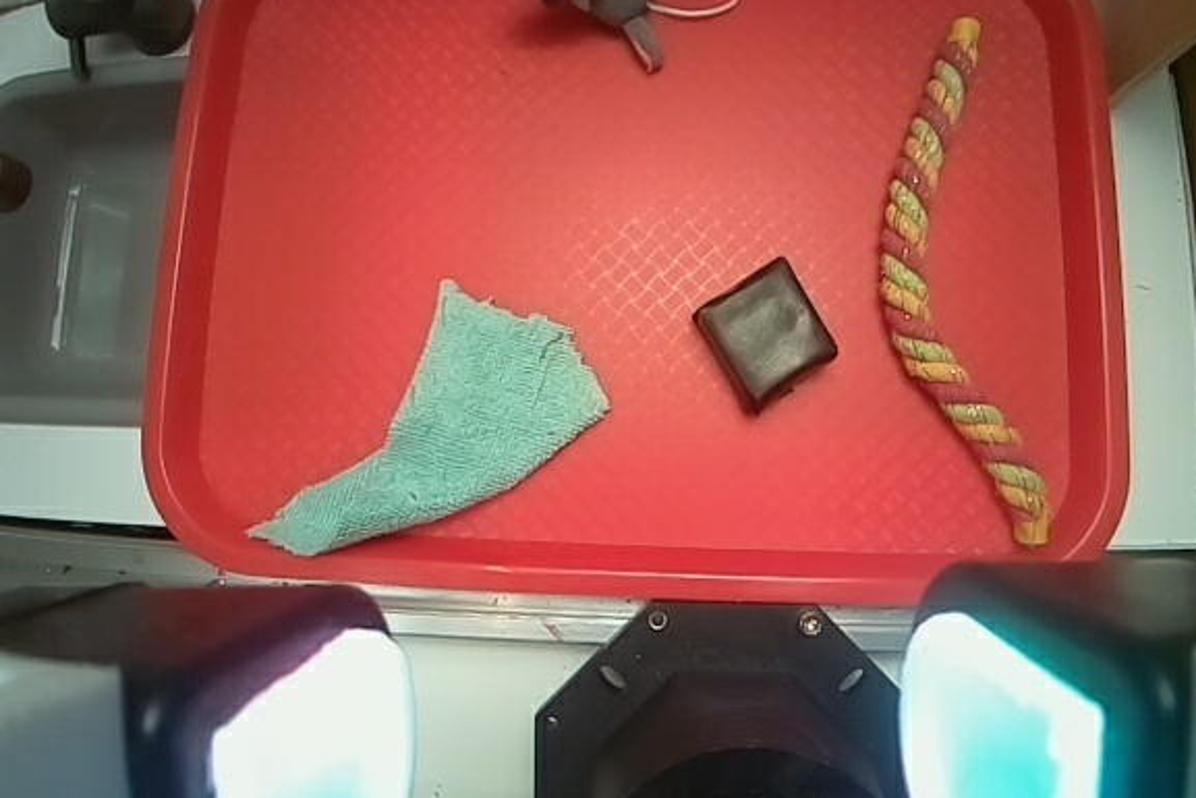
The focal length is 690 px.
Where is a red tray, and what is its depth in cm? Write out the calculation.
Location: (620, 560)
Edges: (164, 237), (1117, 265)
Size in the image = √((1117 - 164)² + (265 - 237)²) = 953 px
Real size ≈ 39.8 cm
Depth = focal length · real size / size in the image = 690 · 39.8 / 953 = 28.8 cm
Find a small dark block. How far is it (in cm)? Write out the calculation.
Location: (763, 332)
Edges: (737, 286), (793, 383)
Size in the image = √((793 - 737)² + (383 - 286)²) = 112 px
Real size ≈ 4.3 cm
Depth = focal length · real size / size in the image = 690 · 4.3 / 112 = 26.5 cm
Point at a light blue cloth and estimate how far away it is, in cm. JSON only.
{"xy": [457, 421], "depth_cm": 27.5}
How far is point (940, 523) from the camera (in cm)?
27.7
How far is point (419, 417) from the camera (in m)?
0.276
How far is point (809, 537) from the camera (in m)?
0.276
